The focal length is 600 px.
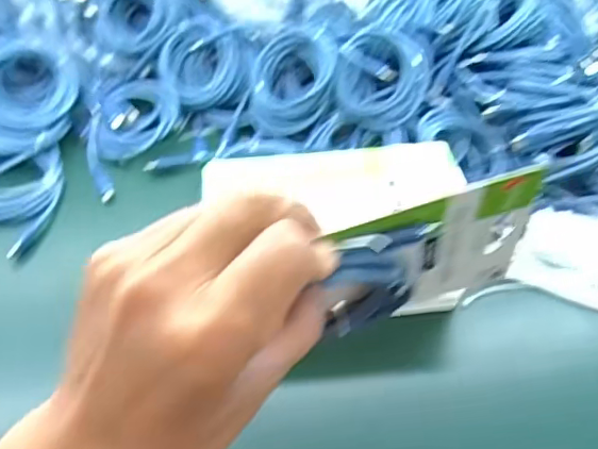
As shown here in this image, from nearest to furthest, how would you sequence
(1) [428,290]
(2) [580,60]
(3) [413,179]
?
1. (1) [428,290]
2. (3) [413,179]
3. (2) [580,60]

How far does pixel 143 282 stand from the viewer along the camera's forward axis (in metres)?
0.192

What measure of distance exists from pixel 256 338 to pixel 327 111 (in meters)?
0.382

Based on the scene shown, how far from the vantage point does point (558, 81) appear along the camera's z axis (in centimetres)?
51.9

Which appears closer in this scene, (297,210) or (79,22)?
(297,210)

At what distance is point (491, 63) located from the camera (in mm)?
540

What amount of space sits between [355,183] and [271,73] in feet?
0.599

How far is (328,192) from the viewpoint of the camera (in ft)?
1.391

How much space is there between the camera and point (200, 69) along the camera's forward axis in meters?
0.600

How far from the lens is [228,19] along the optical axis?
1.940ft

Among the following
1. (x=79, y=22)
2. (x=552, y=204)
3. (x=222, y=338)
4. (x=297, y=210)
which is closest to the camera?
(x=222, y=338)

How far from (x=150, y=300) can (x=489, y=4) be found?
48.4 cm

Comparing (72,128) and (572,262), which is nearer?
(572,262)

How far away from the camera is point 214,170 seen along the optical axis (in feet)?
1.405

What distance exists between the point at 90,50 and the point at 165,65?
79 mm

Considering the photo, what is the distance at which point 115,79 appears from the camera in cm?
61.1

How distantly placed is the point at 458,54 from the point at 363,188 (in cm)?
19.8

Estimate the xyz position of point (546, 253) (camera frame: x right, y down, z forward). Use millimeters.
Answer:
(192, 23, 467)

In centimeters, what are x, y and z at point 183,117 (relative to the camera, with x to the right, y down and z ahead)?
(-11.1, -10.3, 58.1)

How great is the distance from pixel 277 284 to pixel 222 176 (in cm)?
24.3

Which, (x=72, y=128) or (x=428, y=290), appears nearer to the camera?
(x=428, y=290)

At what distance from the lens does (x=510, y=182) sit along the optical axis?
0.829 ft

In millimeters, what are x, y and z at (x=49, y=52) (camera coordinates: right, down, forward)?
(-239, -165, 578)
